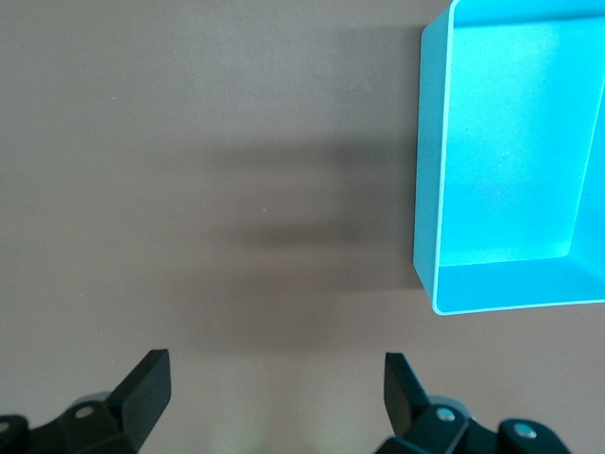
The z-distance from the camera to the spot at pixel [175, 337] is 0.52 meters.
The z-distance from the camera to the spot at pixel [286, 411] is 0.58 meters.
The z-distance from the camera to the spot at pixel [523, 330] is 0.55 meters.
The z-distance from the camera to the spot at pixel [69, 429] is 0.10 meters.
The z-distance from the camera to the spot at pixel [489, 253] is 0.50 meters.
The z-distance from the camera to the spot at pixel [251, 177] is 0.45 meters.
